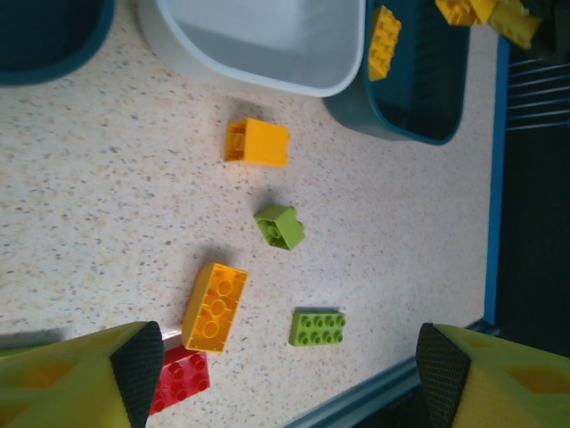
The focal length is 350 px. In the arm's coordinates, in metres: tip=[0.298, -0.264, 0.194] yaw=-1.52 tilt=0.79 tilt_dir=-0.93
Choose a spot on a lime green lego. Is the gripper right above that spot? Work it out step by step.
Lime green lego: pixel (315, 327)
Going straight down, the gripper lands at: (118, 250)
Error right in the image: about 0.174 m
Error up in the image: about -0.092 m
Image right, in the arm's axes = (cos(yaw), sin(yaw)) = (cos(-1.52), sin(-1.52)) = (0.051, -0.999)
Image up, in the arm's axes = (-sin(yaw), cos(yaw)) = (0.999, 0.051)
Move = error right * image right + error up * image up = 0.174 * (0.051, -0.999) + (-0.092) * (0.999, 0.051) = (-0.083, -0.179) m
Goal = tip + move = (0.298, -0.264) + (-0.083, -0.179) = (0.215, -0.443) m
Length of the move = sqrt((-0.083)^2 + (-0.179)^2) = 0.197 m
Lined up (within 0.02 m)? 0.197 >= 0.02, so no
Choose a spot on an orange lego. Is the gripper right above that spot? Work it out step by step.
Orange lego: pixel (218, 287)
Going straight down, the gripper lands at: (118, 250)
Error right in the image: about 0.064 m
Error up in the image: about -0.031 m
Image right, in the arm's axes = (cos(yaw), sin(yaw)) = (cos(-1.52), sin(-1.52)) = (0.051, -0.999)
Image up, in the arm's axes = (-sin(yaw), cos(yaw)) = (0.999, 0.051)
Move = error right * image right + error up * image up = 0.064 * (0.051, -0.999) + (-0.031) * (0.999, 0.051) = (-0.028, -0.066) m
Goal = tip + move = (0.298, -0.264) + (-0.028, -0.066) = (0.270, -0.330) m
Length of the move = sqrt((-0.028)^2 + (-0.066)^2) = 0.072 m
Lined up (within 0.02 m)? 0.072 >= 0.02, so no
